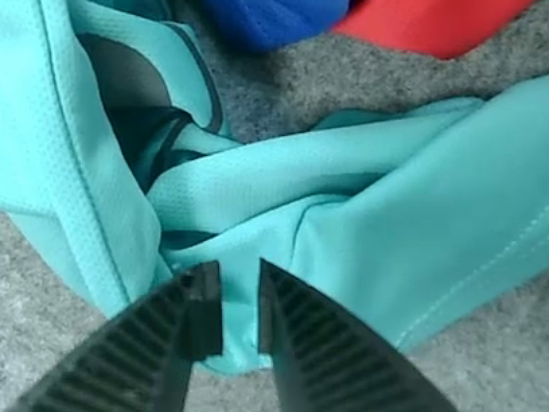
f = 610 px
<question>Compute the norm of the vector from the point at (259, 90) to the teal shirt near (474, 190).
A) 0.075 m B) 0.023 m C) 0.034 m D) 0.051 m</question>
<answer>A) 0.075 m</answer>
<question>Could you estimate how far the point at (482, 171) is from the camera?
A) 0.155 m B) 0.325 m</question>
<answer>A) 0.155 m</answer>
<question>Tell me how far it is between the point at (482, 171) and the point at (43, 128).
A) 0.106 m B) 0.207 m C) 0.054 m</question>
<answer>A) 0.106 m</answer>
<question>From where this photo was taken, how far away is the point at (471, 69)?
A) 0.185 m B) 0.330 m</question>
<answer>A) 0.185 m</answer>
